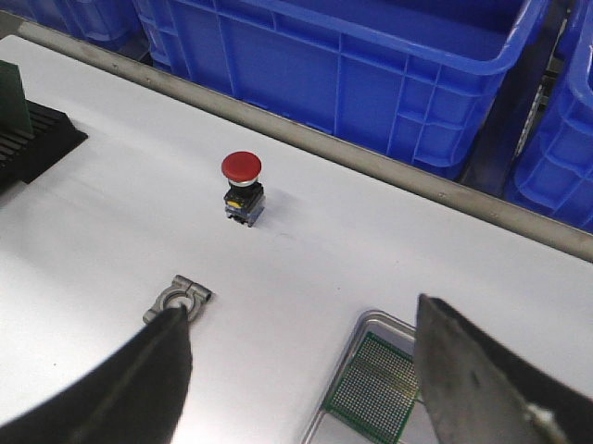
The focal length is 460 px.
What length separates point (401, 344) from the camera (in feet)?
1.33

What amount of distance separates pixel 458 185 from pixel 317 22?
0.723 feet

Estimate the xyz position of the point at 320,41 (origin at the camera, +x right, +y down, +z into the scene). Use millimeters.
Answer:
(25, -160, 431)

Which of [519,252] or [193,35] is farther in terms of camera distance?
[193,35]

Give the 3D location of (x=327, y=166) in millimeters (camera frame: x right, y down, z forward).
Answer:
(40, -54, 544)

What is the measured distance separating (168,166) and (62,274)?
165mm

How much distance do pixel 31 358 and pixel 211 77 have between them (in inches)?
14.17

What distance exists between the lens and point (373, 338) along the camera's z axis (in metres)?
0.41

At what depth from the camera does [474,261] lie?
46.6 centimetres

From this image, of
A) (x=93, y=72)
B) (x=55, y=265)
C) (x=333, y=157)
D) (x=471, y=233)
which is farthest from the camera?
(x=93, y=72)

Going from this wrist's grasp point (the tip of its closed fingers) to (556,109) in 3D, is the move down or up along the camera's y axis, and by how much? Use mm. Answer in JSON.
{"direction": "up", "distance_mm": 120}

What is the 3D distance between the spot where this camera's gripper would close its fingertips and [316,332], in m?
0.31

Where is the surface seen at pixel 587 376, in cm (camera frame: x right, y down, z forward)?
(25.4, 14.2, 39.6)

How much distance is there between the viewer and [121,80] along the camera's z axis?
0.64 m

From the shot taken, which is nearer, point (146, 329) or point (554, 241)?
point (146, 329)

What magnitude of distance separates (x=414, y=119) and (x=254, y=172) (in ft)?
0.54

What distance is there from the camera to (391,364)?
39.4 cm

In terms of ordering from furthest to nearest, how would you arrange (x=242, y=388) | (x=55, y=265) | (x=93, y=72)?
(x=93, y=72), (x=55, y=265), (x=242, y=388)

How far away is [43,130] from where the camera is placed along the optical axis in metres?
0.52

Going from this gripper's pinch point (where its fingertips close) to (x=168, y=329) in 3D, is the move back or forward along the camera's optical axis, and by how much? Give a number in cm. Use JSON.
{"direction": "back", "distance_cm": 1.8}

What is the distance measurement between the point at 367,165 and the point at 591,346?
278 mm

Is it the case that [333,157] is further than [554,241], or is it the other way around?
[333,157]

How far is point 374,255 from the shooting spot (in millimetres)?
467

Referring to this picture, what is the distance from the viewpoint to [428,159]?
48.7 centimetres

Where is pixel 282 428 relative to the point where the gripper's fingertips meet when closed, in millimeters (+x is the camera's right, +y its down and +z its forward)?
(-12, 140, 248)

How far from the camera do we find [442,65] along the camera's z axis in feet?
1.26

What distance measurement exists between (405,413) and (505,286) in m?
0.17
